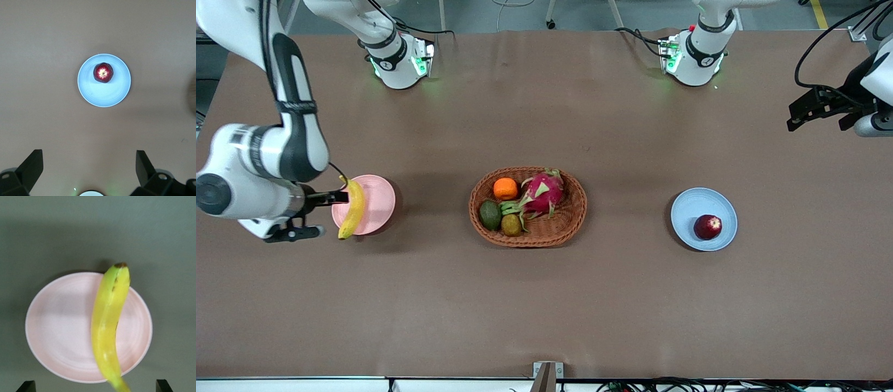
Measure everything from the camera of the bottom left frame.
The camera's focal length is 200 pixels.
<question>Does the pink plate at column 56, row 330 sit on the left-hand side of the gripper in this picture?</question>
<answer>yes</answer>
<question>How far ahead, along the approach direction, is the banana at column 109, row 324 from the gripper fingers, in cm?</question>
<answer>approximately 12.5 cm</answer>
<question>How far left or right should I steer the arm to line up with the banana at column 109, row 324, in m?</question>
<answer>right 0.012 m</answer>
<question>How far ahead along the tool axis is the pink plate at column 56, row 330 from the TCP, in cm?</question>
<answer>approximately 17.3 cm</answer>
